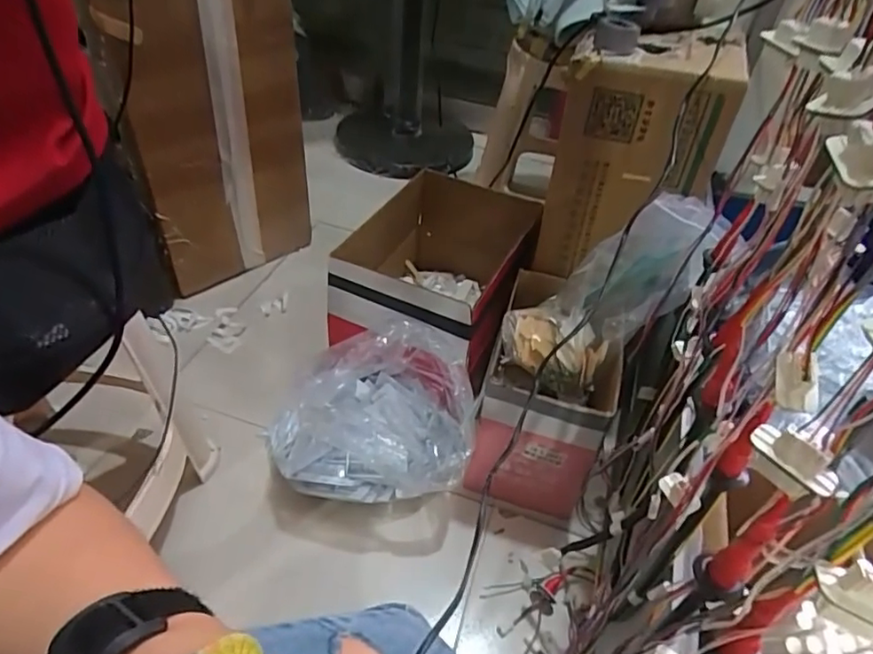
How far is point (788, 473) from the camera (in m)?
0.280
